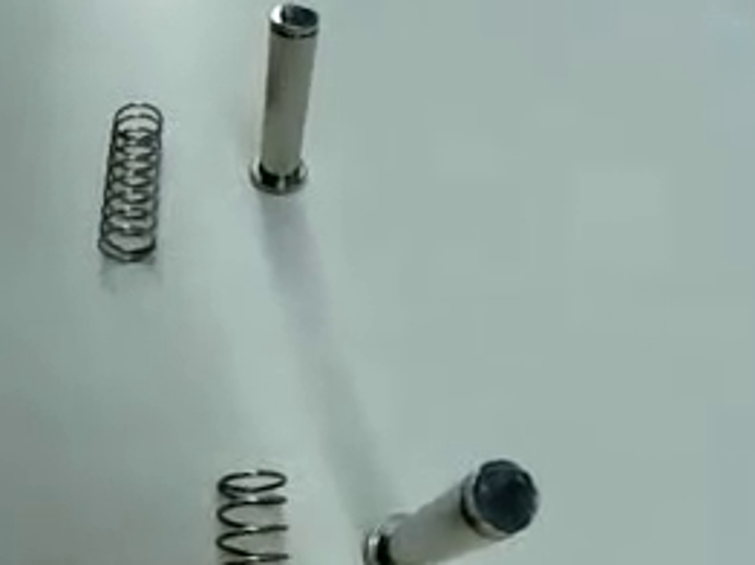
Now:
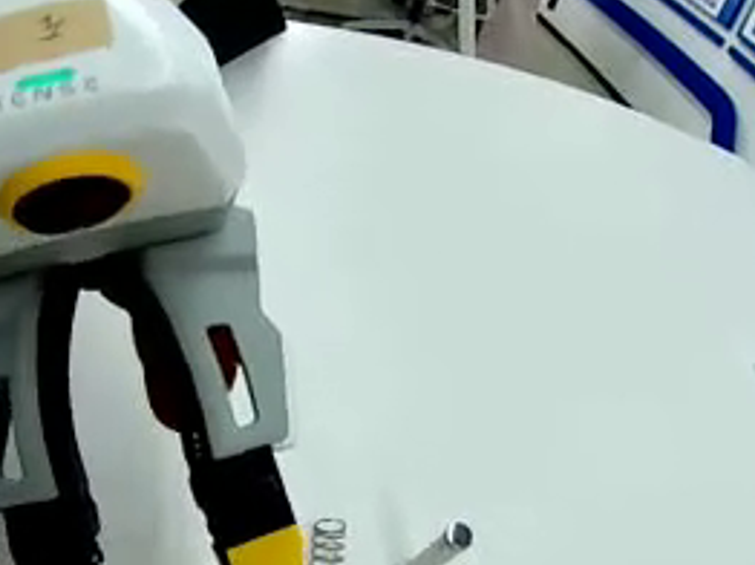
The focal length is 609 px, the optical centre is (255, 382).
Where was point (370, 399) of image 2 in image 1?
[212, 20]
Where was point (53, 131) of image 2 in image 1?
out of view
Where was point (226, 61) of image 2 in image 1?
out of view
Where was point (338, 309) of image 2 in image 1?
out of view
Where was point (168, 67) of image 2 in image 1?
moved
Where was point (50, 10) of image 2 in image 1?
out of view
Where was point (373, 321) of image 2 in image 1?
out of view
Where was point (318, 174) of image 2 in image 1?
out of view
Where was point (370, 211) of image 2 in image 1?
out of view
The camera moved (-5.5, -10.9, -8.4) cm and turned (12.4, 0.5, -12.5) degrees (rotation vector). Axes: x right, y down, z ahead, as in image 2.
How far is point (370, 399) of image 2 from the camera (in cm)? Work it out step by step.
In image 1: (212, 20)
Lens distortion: too large to triangulate
Depth by eye ≈ 33.1 cm
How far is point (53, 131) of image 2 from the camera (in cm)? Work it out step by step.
In image 1: out of view, so can't triangulate
Depth by eye ≈ 8.8 cm
